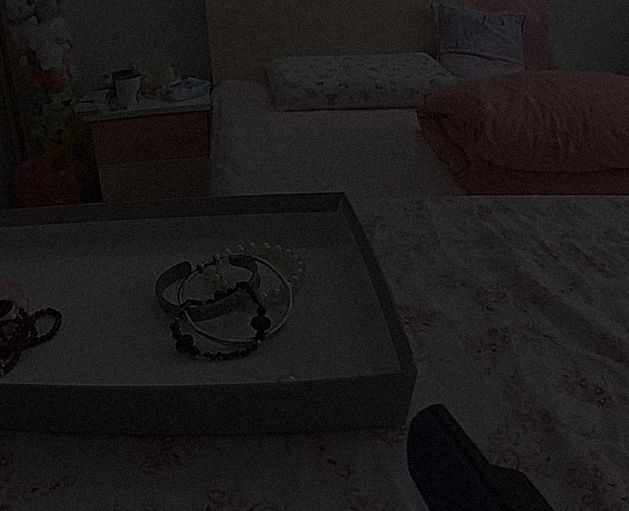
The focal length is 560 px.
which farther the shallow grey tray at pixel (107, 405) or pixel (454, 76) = pixel (454, 76)
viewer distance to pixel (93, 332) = 12.4 inches
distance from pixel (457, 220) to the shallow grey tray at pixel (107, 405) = 12.9 inches
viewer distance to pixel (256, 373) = 11.4 inches
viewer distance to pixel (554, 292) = 14.2 inches
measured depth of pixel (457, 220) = 18.2 inches
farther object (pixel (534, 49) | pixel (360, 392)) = pixel (534, 49)
